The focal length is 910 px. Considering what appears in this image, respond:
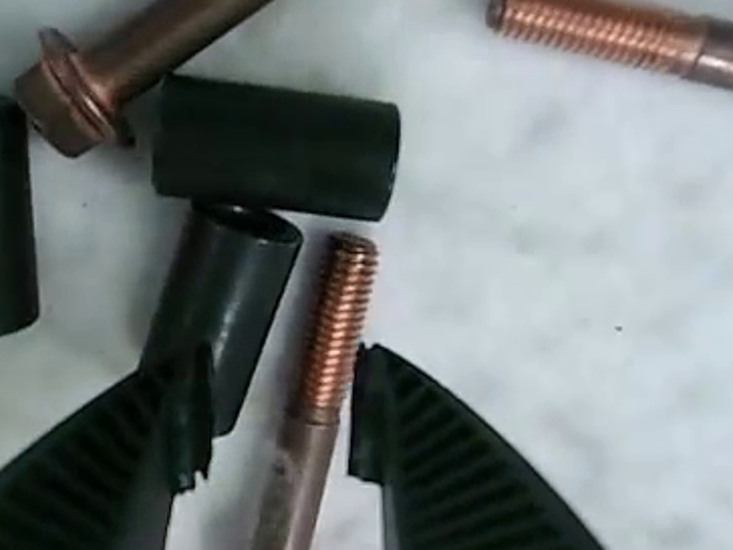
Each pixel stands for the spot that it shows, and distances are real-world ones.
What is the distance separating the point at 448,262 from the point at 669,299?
0.123 ft

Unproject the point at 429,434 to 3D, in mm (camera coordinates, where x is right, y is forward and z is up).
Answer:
(8, 116, -20)

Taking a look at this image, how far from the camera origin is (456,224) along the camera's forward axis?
0.512ft

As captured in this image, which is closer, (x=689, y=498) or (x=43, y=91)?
(x=43, y=91)

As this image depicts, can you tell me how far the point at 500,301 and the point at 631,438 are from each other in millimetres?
35

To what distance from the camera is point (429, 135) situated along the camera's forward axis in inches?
5.97

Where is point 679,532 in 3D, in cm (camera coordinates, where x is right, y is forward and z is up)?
(5.6, 17.4, -4.6)

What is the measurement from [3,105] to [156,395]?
5.1 centimetres

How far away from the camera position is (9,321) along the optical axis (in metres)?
0.140

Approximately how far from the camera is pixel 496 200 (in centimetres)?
15.5

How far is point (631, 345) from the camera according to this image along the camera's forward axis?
0.163 m

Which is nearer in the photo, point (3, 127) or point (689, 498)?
point (3, 127)

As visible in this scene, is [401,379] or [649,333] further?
[649,333]

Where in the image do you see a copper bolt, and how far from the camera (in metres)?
(301, 446), 0.157 metres

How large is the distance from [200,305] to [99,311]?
2.8 centimetres

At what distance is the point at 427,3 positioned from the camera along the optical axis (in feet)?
0.478

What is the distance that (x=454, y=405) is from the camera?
0.401 feet

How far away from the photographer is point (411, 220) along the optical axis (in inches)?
6.12
